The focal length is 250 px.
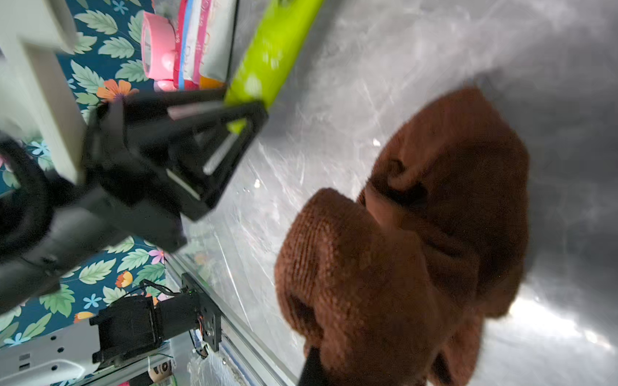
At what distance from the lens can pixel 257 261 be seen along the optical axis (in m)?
0.316

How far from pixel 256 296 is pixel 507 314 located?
0.901 feet

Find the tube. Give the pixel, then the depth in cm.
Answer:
(279,44), 15.6 cm

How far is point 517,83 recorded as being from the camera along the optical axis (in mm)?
104

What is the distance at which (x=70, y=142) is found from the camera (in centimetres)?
13.5

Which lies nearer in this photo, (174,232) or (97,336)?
(174,232)

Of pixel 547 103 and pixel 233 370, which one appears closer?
pixel 547 103

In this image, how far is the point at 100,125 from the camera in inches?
6.30

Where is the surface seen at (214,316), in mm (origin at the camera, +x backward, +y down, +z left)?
(-426, 190, 153)

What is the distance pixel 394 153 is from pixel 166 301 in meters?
0.497

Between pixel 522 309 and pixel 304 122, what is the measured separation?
0.620 ft

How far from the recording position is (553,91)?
9.5cm

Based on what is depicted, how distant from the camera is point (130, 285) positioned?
734 mm

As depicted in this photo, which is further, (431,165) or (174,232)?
(174,232)

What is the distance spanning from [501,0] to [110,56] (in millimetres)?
839

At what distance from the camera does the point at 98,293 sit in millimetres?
696

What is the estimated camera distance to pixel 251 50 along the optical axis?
16.7 centimetres

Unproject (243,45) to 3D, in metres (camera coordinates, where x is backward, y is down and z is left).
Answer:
(-0.298, -0.164, 0.076)
